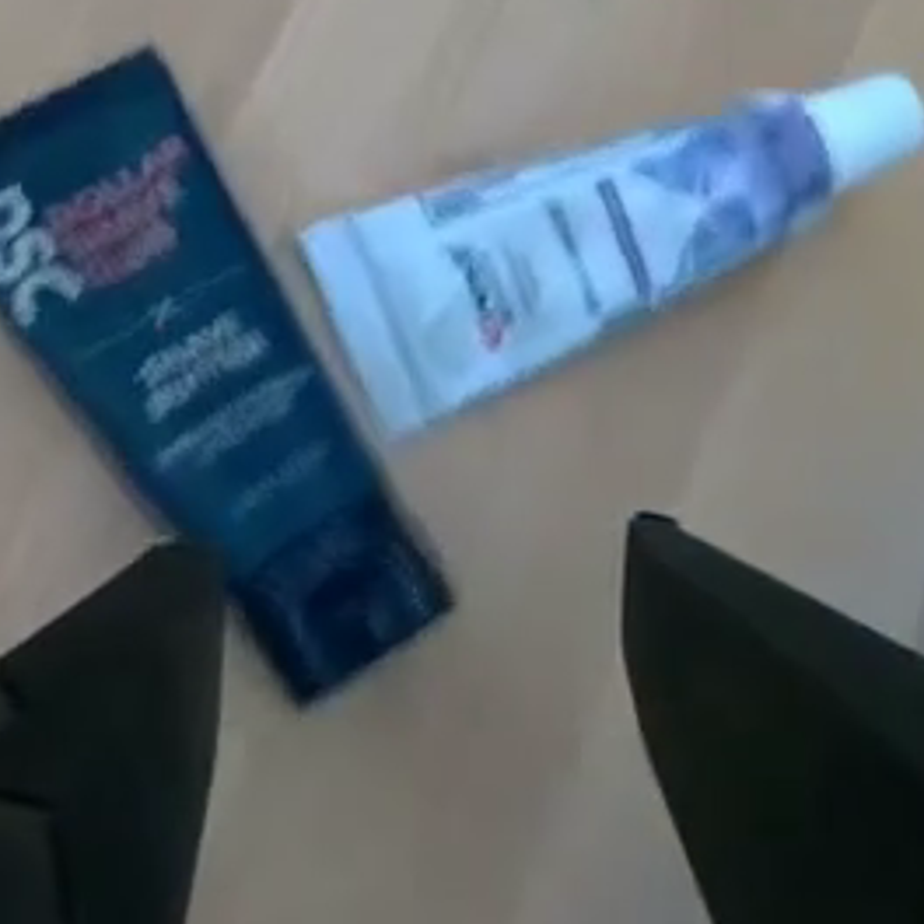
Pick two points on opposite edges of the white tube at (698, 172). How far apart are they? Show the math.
Real size ≈ 10.1 cm
Opposite edges: (340, 339), (902, 78)
Size in pixels = √((902 − 340)² + (339 − 78)²) = 620 px
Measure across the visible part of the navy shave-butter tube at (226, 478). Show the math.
Real size ≈ 9.9 cm
Opposite edges: (25, 106), (338, 685)
Size in pixels = √((338 − 25)² + (685 − 106)²) = 658 px
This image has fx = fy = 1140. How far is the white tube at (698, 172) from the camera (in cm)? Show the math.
Distance from the camera = focal length × real size / size in pixels = 1140 × 10.1 / 620 = 18.6 cm
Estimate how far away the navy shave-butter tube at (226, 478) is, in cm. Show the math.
Distance from the camera = focal length × real size / size in pixels = 1140 × 9.9 / 658 = 17.2 cm
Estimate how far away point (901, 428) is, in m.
0.19
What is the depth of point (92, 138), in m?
0.17
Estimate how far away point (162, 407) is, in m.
0.17
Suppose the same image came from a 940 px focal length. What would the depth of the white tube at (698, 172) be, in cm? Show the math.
Distance from the camera = focal length × real size / size in pixels = 940 × 10.1 / 620 = 15.3 cm
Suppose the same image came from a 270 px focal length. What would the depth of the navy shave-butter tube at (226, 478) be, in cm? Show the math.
Distance from the camera = focal length × real size / size in pixels = 270 × 9.9 / 658 = 4.1 cm
